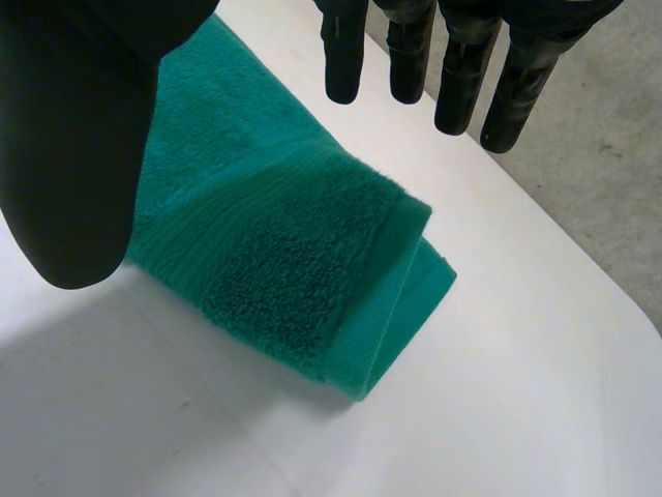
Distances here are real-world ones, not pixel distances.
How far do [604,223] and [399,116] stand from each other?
12.76 inches

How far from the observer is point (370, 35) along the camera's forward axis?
0.602m

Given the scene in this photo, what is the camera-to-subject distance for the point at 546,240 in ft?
1.637

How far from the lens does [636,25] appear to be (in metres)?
0.457

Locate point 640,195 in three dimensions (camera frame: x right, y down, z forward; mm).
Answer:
(400, -64, 515)

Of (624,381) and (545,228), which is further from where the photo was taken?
(545,228)

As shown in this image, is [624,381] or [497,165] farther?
[497,165]

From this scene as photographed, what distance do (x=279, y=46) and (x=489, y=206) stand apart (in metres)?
0.282

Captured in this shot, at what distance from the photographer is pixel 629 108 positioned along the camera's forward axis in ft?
1.600

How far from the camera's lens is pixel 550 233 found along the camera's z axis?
0.527 metres

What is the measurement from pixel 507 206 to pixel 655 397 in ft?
0.797

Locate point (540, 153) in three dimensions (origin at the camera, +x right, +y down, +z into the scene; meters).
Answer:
(0.292, -0.125, 0.554)

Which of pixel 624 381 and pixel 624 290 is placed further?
pixel 624 290

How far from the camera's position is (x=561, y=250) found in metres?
0.511

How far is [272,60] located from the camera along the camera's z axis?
0.364m

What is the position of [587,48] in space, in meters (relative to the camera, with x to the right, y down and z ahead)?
(0.313, -0.237, 0.486)

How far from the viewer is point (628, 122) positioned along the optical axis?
0.493 m

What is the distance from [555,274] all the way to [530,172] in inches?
7.35

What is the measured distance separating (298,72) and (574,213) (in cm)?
42.8

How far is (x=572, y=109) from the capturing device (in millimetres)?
516

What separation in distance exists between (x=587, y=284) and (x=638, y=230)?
0.402 feet
